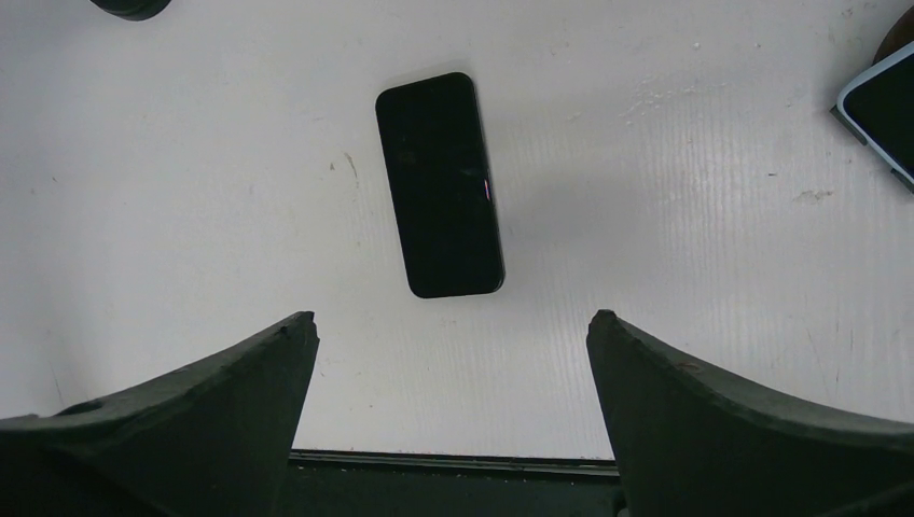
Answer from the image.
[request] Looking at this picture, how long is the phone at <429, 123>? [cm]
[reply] Approximately 15.0 cm.
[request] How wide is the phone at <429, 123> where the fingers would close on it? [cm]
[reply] 7.2 cm or so.
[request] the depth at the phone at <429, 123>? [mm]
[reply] Around 314 mm.
